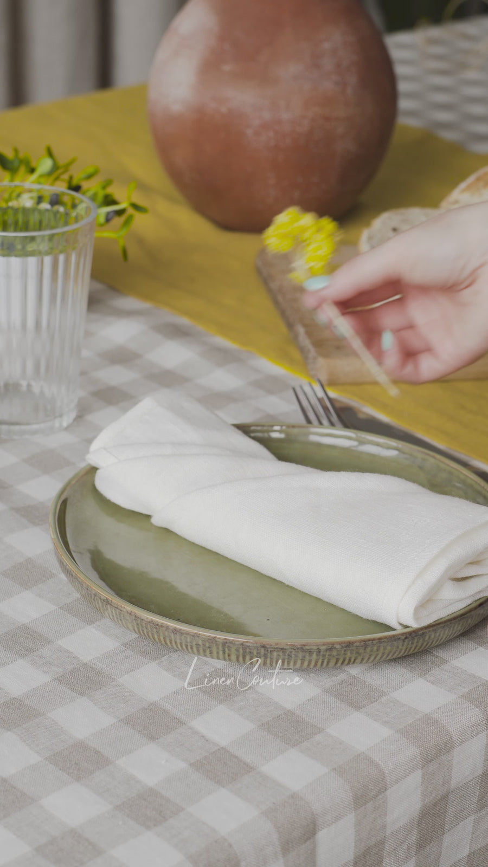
Between the sliced bread near column 392, row 225 and the yellow mimosa flower, the object deeper in the scene is the sliced bread.
In the comparison between the silver fork and the spot at column 101, row 125, the closer to the camera is the silver fork.
In camera coordinates, the spot at column 360, row 735 has a depth of 651 millimetres.
